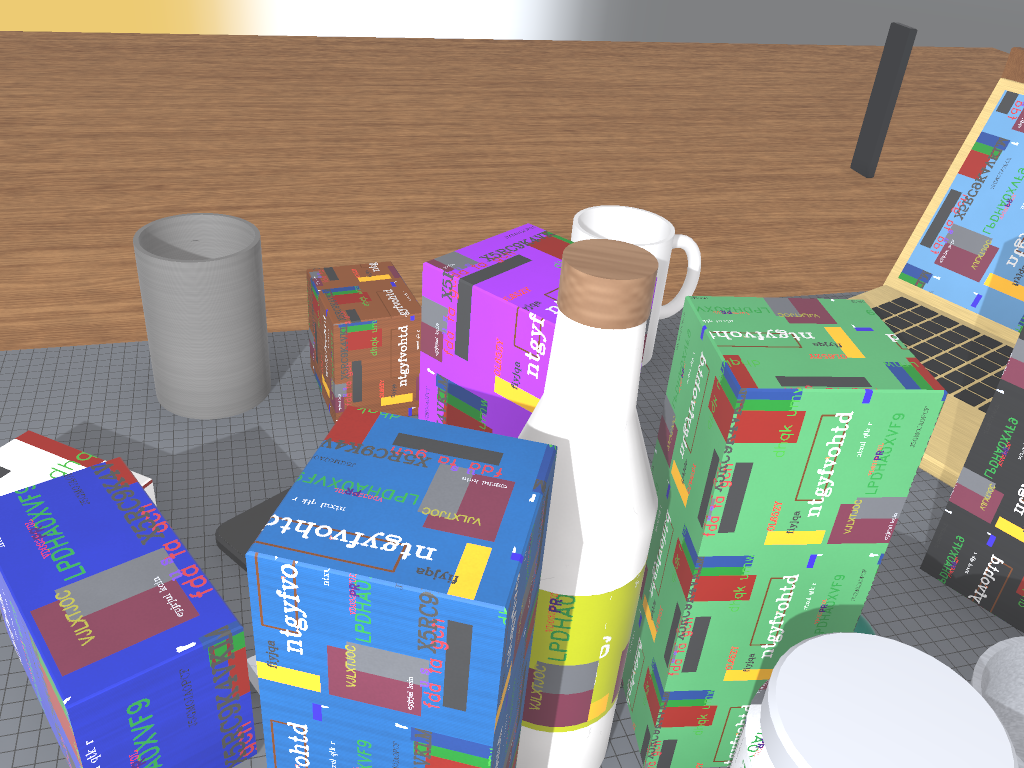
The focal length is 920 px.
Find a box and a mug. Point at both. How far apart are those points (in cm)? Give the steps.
Box: pixel (121, 627), depth ≈ 34.5 cm
Mug: pixel (204, 313), depth ≈ 55.1 cm
Offset across the image ≈ 13.8 cm
Depth offset = 55.1 - 34.5 = 20.6 cm
Total distance = √(offset across the image² + depth offset²) = √(13.8² + 20.6²) = 24.8 cm
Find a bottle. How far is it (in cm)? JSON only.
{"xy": [590, 504], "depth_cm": 31.0}
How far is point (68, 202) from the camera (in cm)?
270.2
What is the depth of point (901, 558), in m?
0.53
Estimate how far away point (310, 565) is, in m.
0.24
